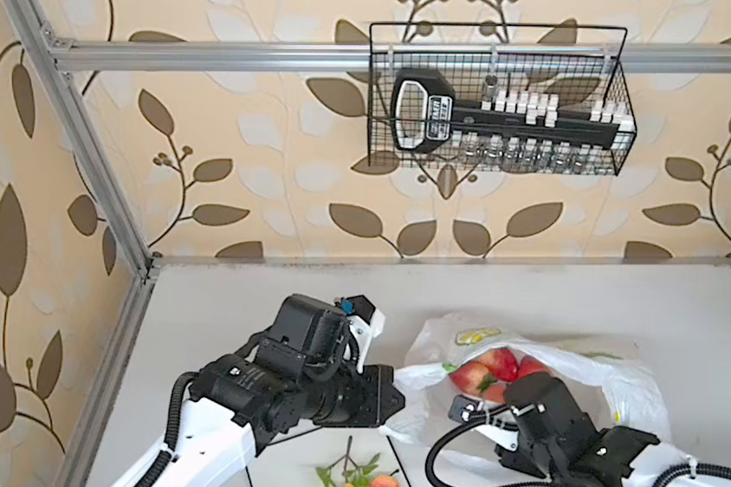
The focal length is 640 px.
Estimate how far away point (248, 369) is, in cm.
56.1
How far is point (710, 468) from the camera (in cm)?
54.6
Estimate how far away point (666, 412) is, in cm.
76.3
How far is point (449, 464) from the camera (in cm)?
80.9
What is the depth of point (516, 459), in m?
0.789
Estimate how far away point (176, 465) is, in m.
0.490
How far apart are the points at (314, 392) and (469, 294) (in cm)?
65.3
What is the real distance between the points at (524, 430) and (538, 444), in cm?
2.1
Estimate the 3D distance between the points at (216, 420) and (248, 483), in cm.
44.5
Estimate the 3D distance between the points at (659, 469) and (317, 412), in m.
0.331
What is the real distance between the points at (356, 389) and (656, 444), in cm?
30.5
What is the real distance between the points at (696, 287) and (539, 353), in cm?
60.6
